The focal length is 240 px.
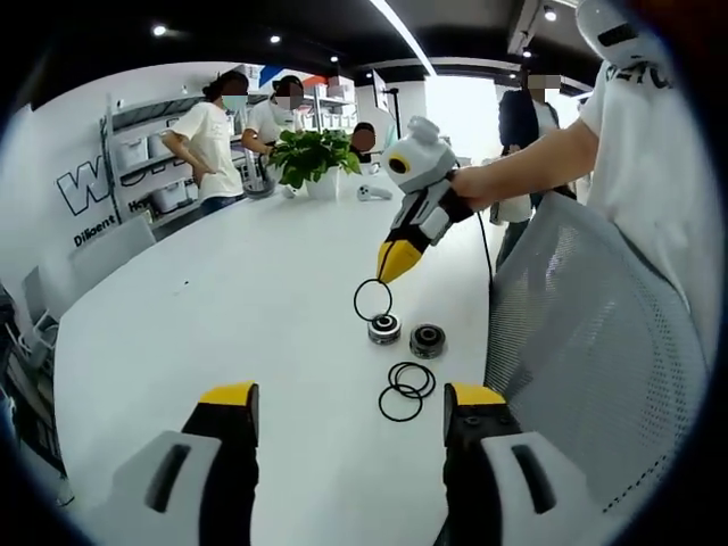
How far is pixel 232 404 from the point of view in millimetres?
81

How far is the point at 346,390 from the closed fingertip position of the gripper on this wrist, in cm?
13.3

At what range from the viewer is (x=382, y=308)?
13.42 inches

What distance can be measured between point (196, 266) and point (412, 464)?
62.5 centimetres

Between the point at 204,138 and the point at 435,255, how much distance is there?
4.355ft

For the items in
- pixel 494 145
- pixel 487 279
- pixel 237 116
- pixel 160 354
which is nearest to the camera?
pixel 160 354

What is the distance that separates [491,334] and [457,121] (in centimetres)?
555.9

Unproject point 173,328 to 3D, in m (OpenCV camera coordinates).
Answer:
(-0.327, 0.090, 0.324)

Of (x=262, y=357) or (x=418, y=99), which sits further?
(x=418, y=99)

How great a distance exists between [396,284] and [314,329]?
0.502 ft

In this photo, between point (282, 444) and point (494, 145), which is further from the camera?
point (494, 145)

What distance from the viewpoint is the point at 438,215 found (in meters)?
0.233

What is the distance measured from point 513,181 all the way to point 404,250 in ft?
0.617

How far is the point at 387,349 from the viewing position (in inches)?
10.92

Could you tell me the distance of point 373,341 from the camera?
0.945 ft

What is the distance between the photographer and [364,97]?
179.08 inches

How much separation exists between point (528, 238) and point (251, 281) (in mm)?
496

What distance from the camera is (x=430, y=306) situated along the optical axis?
33.7 centimetres

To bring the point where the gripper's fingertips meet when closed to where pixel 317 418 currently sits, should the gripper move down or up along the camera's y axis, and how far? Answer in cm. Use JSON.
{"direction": "down", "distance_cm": 8.1}

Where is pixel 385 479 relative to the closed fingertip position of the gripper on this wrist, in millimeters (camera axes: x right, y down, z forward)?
(18, 112, 33)

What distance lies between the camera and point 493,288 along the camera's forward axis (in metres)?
0.366

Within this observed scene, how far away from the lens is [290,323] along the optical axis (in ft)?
1.076

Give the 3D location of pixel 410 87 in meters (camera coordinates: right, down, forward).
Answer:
(1.192, -4.464, 4.238)

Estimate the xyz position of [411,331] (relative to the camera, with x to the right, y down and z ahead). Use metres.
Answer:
(0.067, 0.070, 0.300)

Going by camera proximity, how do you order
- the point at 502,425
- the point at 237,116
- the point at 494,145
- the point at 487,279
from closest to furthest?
the point at 502,425, the point at 487,279, the point at 237,116, the point at 494,145

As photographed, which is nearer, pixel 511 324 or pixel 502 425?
pixel 502 425

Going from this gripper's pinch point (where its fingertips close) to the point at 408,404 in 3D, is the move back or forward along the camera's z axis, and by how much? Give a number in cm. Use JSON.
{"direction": "forward", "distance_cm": 9.7}
